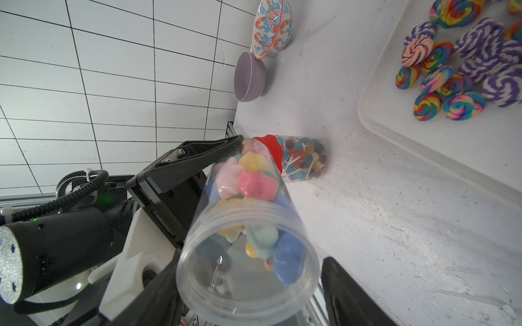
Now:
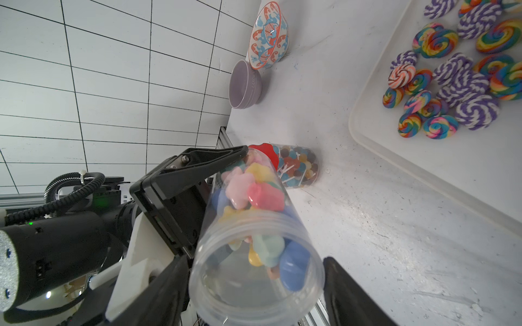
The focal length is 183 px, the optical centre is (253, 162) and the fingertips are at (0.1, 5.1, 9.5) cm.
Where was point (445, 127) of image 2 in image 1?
[470, 106]
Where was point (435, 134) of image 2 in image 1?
[457, 114]
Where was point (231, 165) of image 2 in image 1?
[226, 156]
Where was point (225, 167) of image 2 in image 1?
[219, 158]
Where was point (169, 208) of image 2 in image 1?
[166, 202]
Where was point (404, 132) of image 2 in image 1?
[421, 115]
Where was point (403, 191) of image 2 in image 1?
[420, 181]
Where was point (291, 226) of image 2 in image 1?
[285, 217]
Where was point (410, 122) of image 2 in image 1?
[427, 103]
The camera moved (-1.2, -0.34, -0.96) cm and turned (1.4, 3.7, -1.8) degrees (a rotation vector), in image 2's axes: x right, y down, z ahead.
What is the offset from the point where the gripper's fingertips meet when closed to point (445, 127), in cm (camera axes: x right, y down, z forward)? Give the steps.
Match in image 1: (470, 106)
Lens distortion: small
Corrected for the turn = (470, 106) rotated by (-1.4, -3.7, 1.8) degrees = (444, 121)
Disparity in y = 121 - 127 = -6 px, too small to triangulate
Depth by eye: about 18.5 cm
Right of the camera: about 19.5 cm
Down from the camera: about -3.4 cm
Offset = (right, down, depth) - fingertips = (19.5, -3.4, 18.5) - (0.1, 5.1, 9.5) = (19.4, -8.5, 9.0) cm
Would closing now pinch that exact spot? no
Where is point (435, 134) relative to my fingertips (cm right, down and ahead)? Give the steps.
Match in image 1: (457, 114)
Lens distortion: small
Corrected for the turn = (457, 114) rotated by (-1.4, -3.7, 1.8) degrees = (432, 127)
Disparity in y = 127 - 134 = -7 px, too small to triangulate
Depth by eye: about 19.3 cm
Right of the camera = (x - centre x) * depth / focal length = (435 - 253) * 19.3 / 183 = 19.2 cm
Down from the camera = (y - centre y) * depth / focal length = (134 - 162) * 19.3 / 183 = -3.0 cm
Offset = (right, down, depth) - fingertips = (19.2, -3.0, 19.3) - (0.1, 5.1, 9.5) = (19.1, -8.1, 9.8) cm
Would closing now pinch that exact spot? no
